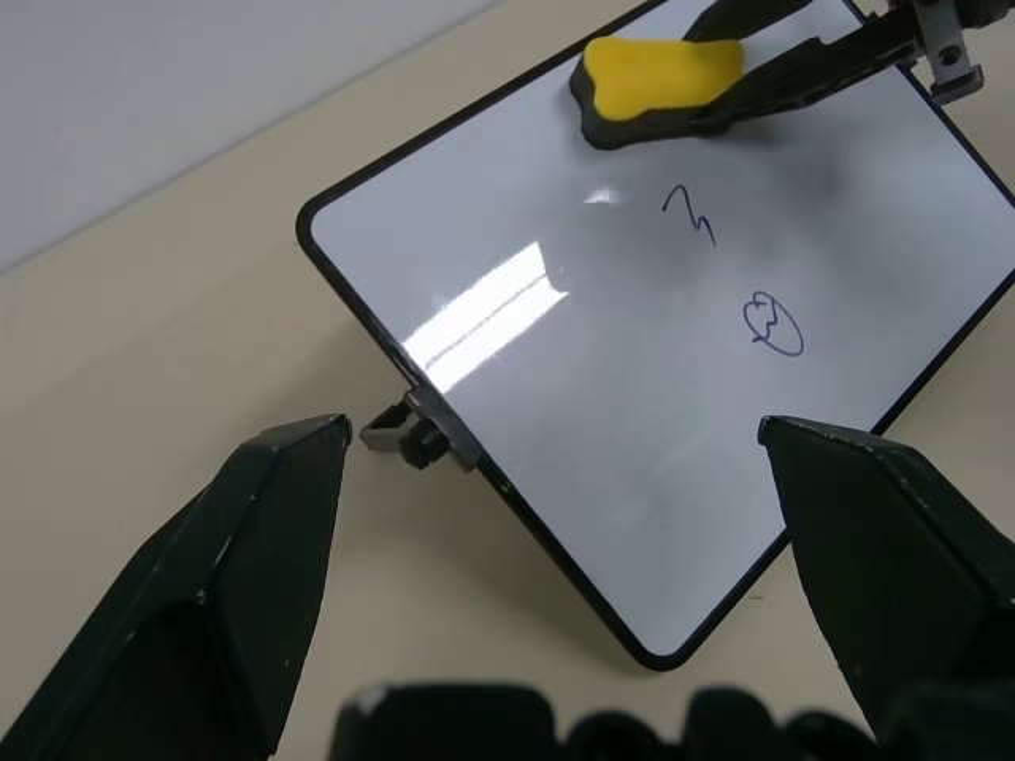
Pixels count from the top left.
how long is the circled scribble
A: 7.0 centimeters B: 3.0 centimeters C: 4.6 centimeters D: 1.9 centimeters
B
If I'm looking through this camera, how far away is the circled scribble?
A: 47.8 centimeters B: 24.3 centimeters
B
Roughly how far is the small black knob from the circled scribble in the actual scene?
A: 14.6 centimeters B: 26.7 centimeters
A
